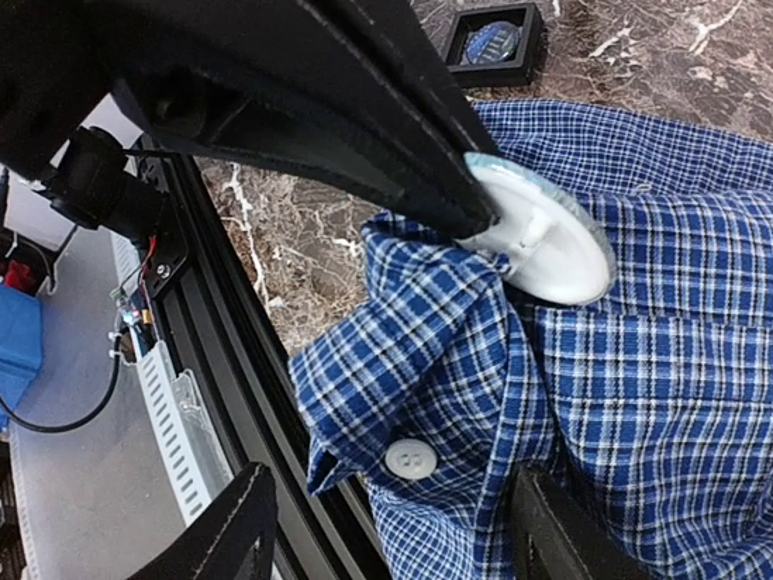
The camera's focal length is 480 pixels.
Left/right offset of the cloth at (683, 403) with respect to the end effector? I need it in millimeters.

Right 61mm.

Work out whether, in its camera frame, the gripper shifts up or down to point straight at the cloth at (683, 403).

Up.

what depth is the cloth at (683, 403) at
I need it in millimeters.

Approximately 85mm.

